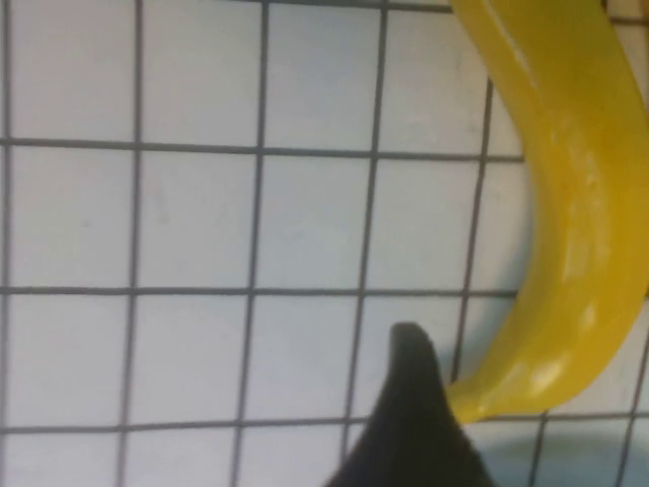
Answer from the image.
Prompt: What is the depth value of pixel (542, 357) in cm? A rough figure will do. Write numbers in words.
Response: ten centimetres

Prompt: Is pixel (498, 180) less than 40 centimetres away from where the picture was taken?
Response: yep

Prompt: Tell me the distance from the camera to pixel (346, 171). Use cm. A rough figure will do. Write numbers in words.
Response: twenty-six centimetres

Prompt: Which is nearest the camera out of pixel (647, 331) and pixel (251, 59)?
Response: pixel (251, 59)

Prompt: What is the Euclidean distance between pixel (451, 121) and pixel (542, 357) in cm? A rough figure will do. Write numbers in words.
Response: eighteen centimetres

